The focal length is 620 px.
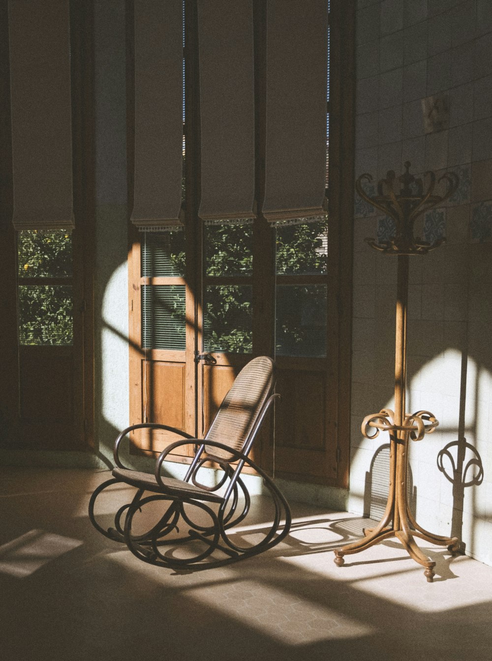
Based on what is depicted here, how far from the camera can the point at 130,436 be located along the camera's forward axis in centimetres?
514

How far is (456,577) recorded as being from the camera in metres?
3.23

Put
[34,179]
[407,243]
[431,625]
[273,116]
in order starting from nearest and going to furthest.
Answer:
[431,625] → [407,243] → [273,116] → [34,179]

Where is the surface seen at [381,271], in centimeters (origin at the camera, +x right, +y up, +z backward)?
(89, 39, -405)

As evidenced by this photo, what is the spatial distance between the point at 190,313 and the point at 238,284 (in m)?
0.47

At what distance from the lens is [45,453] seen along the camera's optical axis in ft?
17.5

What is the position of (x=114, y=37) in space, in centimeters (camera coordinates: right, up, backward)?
(-107, 239, -504)

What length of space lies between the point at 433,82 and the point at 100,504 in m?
3.52

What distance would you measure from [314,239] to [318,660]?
2.71 metres

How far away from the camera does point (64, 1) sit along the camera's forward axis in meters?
5.04

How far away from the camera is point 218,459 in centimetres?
347

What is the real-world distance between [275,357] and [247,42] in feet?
7.50

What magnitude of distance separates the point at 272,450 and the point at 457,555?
1.47m

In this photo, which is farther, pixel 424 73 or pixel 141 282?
pixel 141 282

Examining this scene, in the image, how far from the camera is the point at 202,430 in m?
4.80

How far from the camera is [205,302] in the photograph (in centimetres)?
474

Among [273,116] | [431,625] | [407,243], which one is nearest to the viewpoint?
[431,625]

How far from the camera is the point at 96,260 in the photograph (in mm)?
5234

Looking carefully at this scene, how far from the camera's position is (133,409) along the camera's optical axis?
16.8 feet

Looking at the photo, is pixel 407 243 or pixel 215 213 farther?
pixel 215 213

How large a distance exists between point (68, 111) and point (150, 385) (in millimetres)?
2356

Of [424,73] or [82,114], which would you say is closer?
[424,73]

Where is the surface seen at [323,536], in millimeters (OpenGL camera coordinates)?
(480, -1268, -3807)
